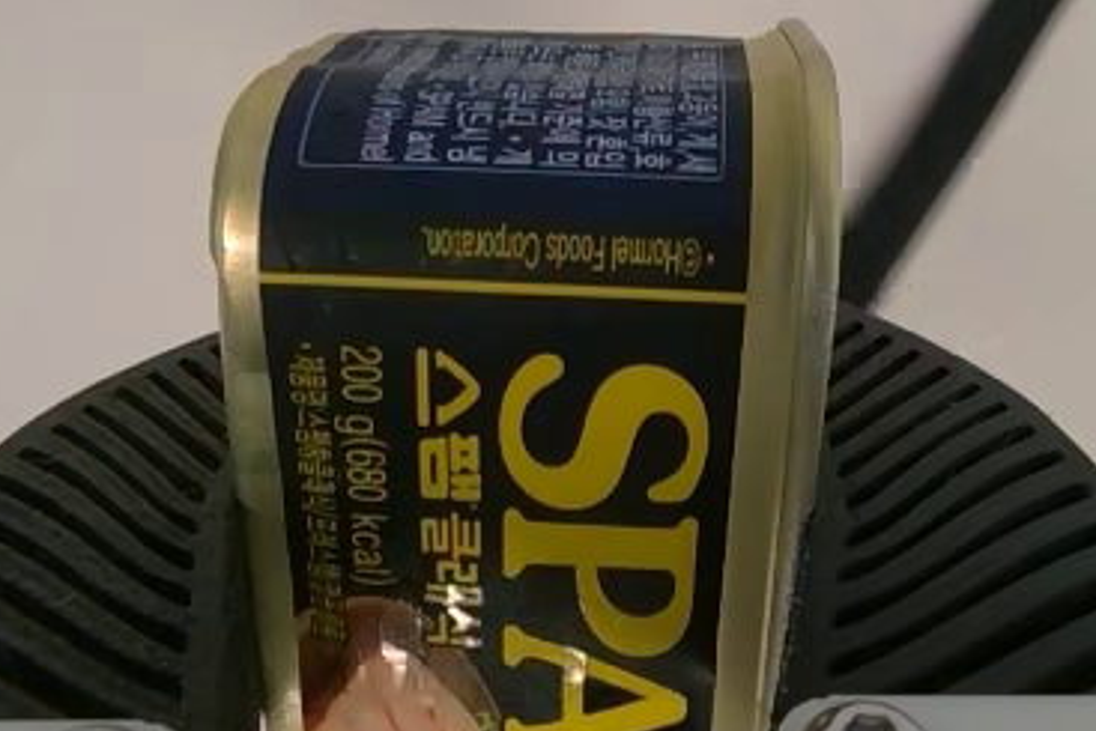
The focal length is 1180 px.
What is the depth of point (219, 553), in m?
0.09
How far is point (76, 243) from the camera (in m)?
0.28
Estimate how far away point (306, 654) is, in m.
0.10
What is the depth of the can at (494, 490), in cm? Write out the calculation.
Actual size: about 4.5 cm
Endpoints: (240, 490), (810, 490)
Size in pixels = 810 - 240 = 570 px
Depth = focal length * actual size / size in pixels = 1180 * 4.5 / 570 = 9.3 cm
